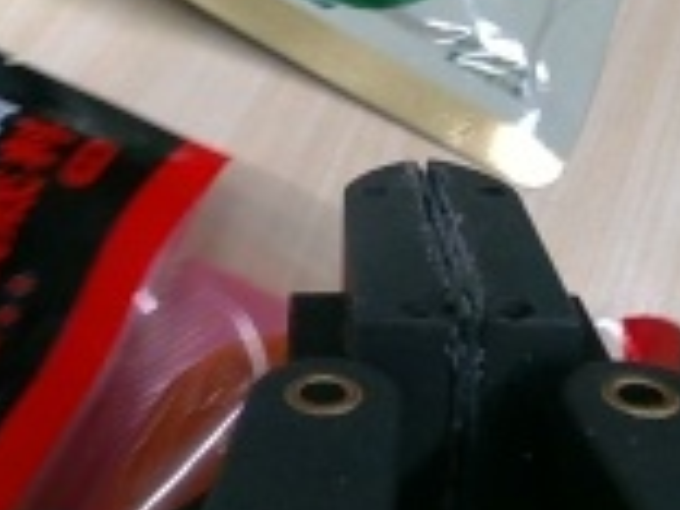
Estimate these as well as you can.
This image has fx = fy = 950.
camera depth of the spot at (185, 350) (mm) = 141
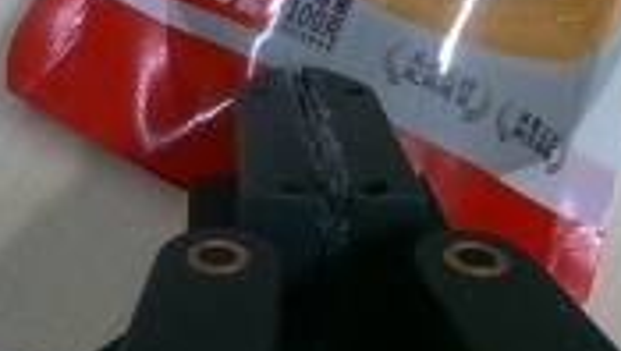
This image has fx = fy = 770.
camera depth of the spot at (175, 19) (mm) = 112
